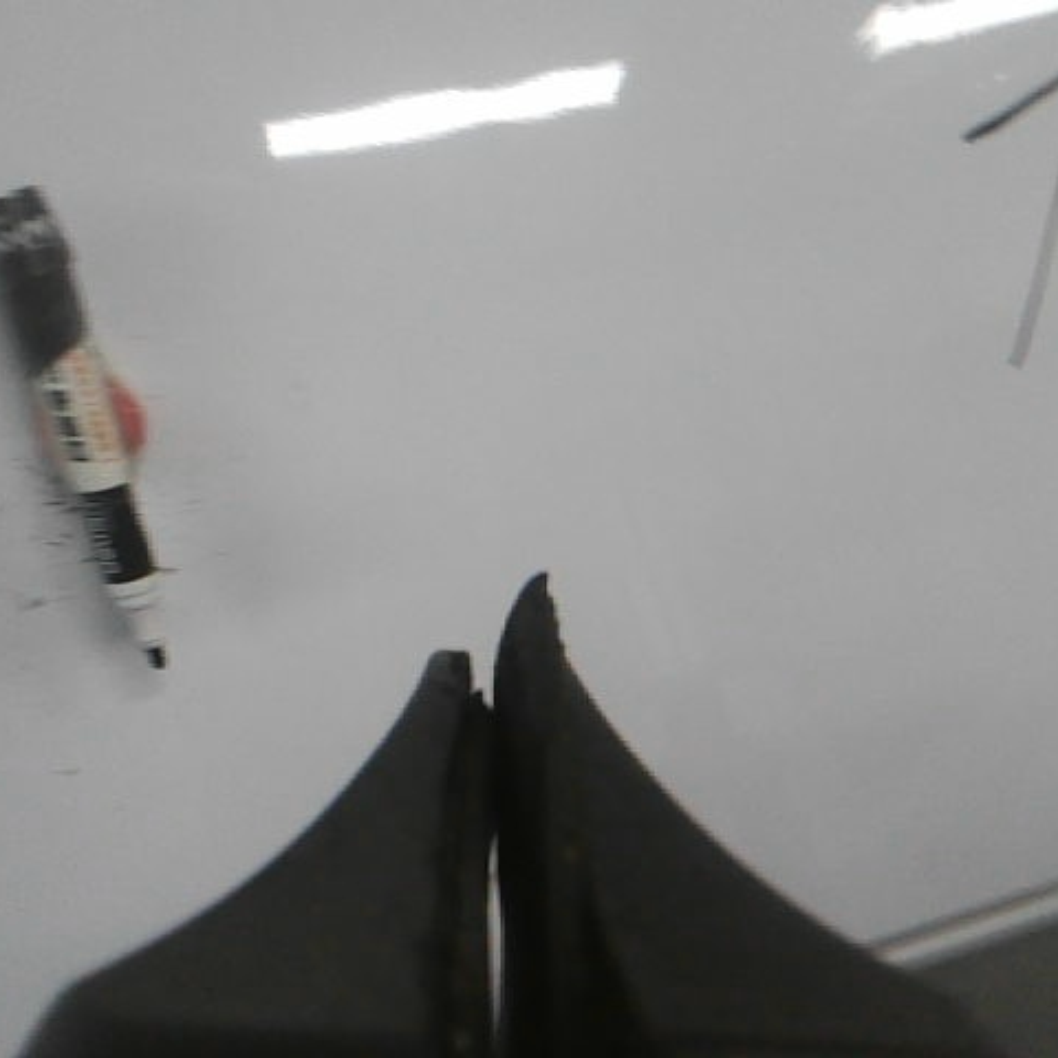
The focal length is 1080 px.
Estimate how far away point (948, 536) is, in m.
0.405
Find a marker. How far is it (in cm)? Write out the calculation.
Pixel: (27, 247)
Edge pixels: (9, 192), (163, 666)
Size in the image = √((163 - 9)² + (666 - 192)²) = 498 px
Physical size ≈ 14.0 cm
Depth = focal length · physical size / size in the image = 1080 · 14.0 / 498 = 30.4 cm
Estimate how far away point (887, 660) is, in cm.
41.2
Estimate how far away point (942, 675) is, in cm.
42.0
